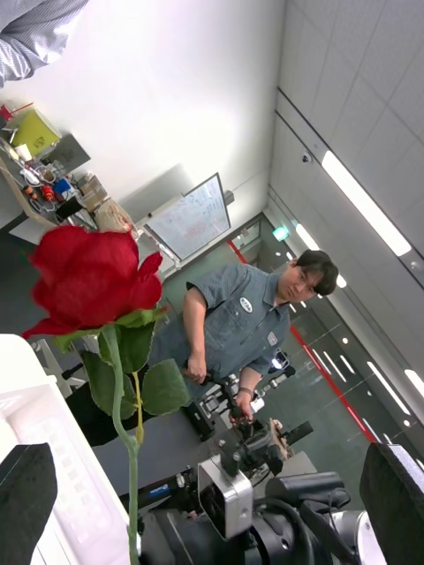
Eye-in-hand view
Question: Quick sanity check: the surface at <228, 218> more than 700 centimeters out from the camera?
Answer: no

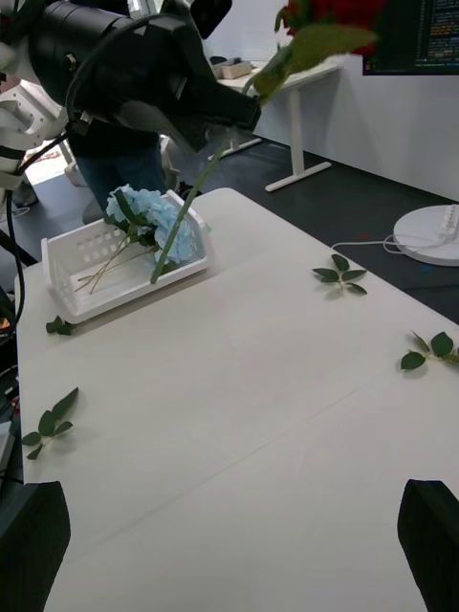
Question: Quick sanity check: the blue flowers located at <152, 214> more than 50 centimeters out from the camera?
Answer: yes

